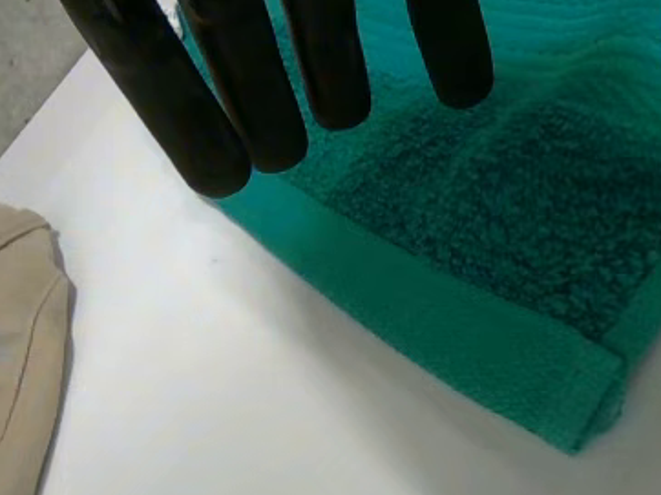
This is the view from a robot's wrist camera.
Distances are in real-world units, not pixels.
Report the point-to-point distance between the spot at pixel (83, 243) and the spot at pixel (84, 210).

It comes to 29 mm.

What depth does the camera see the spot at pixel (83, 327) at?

Close to 261 mm.

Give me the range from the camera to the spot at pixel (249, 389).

194 mm.

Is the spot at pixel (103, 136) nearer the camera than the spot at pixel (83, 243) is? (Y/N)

N

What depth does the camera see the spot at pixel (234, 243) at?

It's about 234 mm away.

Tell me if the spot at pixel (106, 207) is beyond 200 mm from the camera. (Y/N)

Y

